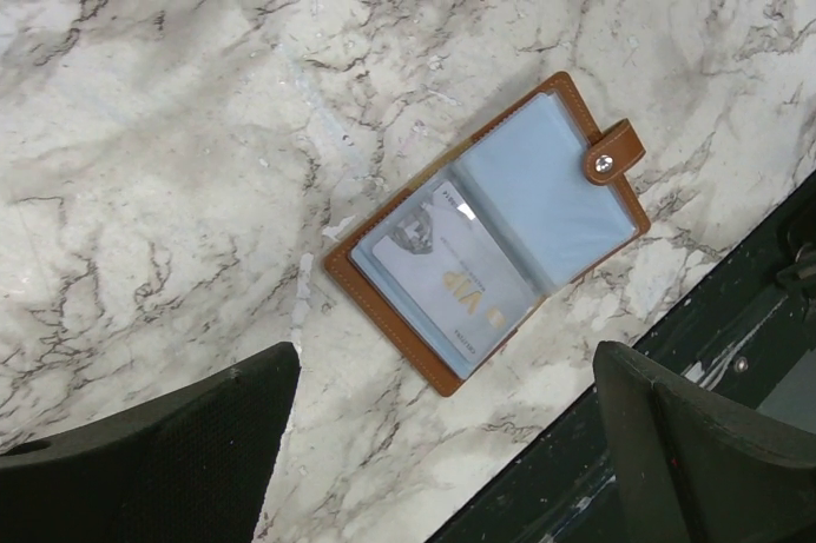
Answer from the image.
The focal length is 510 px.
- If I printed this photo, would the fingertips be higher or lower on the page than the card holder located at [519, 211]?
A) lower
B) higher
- A
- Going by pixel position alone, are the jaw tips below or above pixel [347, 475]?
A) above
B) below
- A
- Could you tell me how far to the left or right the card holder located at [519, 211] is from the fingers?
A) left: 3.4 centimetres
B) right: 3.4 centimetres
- B
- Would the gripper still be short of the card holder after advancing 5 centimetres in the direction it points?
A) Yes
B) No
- A
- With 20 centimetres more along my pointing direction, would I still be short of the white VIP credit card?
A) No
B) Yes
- A
